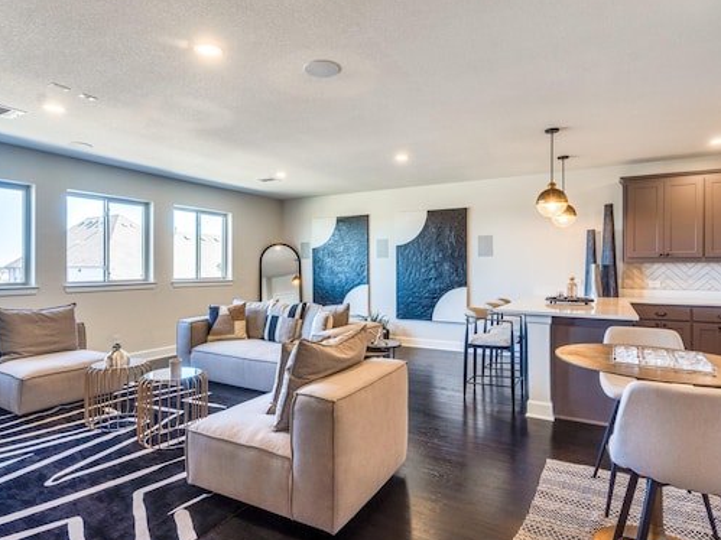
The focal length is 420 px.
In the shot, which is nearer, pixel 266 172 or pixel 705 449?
pixel 705 449

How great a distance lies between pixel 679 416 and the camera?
1505 mm

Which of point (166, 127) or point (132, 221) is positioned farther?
point (132, 221)

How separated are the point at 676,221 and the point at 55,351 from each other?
22.8 feet

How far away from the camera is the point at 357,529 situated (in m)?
2.11

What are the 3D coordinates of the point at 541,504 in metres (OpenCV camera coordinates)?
(0.98, 1.28, 2.31)

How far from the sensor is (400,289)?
23.1ft

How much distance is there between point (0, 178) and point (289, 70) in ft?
12.4

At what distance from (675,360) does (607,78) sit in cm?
196

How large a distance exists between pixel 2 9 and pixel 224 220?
5146mm

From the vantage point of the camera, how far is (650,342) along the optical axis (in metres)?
2.59

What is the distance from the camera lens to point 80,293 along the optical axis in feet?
16.9

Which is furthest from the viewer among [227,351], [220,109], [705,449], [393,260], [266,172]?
[393,260]

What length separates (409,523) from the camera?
2.17 metres

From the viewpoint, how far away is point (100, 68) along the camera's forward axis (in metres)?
2.77

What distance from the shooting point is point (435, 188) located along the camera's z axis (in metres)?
6.77

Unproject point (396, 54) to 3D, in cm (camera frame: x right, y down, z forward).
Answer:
(22, -133, 258)

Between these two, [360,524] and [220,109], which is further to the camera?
[220,109]

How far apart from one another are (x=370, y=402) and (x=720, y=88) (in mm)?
3381

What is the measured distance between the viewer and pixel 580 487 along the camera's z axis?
2.48m

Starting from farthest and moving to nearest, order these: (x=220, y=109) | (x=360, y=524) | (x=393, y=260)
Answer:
1. (x=393, y=260)
2. (x=220, y=109)
3. (x=360, y=524)

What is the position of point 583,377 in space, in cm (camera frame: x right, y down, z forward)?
(187, 90, 356)

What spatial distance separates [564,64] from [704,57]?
2.72 ft
